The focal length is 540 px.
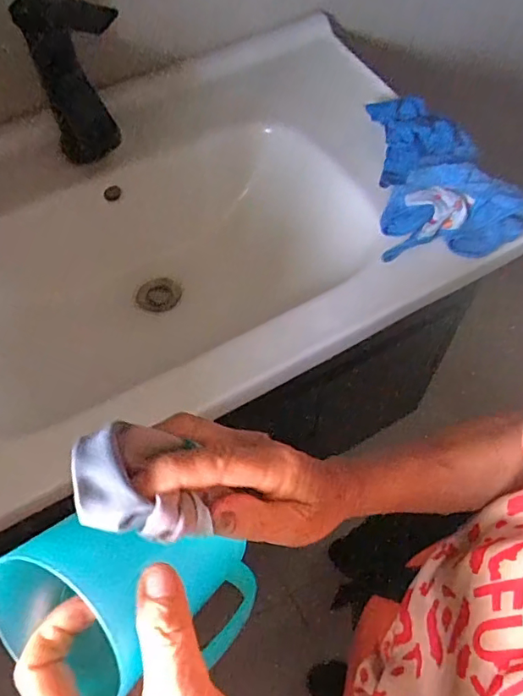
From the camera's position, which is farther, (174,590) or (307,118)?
(307,118)

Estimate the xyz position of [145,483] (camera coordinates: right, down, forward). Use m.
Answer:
(-0.051, 0.060, 0.234)

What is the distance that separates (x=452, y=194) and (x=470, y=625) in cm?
45.7

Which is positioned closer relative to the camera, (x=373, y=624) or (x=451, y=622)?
(x=451, y=622)

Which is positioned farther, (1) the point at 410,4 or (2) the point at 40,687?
(1) the point at 410,4

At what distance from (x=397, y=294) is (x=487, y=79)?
0.711 meters

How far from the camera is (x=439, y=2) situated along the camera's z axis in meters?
0.788

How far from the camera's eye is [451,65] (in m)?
0.993

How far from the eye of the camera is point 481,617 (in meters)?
0.290

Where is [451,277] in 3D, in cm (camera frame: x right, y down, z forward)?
(21.5, -7.7, 60.9)

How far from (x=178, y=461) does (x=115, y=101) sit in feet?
2.012

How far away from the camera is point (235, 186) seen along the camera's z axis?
748 mm

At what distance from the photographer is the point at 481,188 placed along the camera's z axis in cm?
60.7

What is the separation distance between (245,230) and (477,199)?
12.43 inches

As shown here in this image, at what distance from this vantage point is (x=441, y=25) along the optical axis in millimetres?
856

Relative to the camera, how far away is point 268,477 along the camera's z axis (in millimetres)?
263

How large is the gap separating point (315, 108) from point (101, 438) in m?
0.612

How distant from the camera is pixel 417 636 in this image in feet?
1.181

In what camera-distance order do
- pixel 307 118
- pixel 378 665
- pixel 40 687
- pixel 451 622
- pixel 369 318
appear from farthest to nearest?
pixel 307 118
pixel 369 318
pixel 378 665
pixel 451 622
pixel 40 687

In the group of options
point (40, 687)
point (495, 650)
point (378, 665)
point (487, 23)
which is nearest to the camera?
point (40, 687)

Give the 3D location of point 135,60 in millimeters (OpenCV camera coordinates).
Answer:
(-157, -358, 731)

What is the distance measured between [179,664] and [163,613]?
0.066ft

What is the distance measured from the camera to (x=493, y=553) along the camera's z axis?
29.7 cm
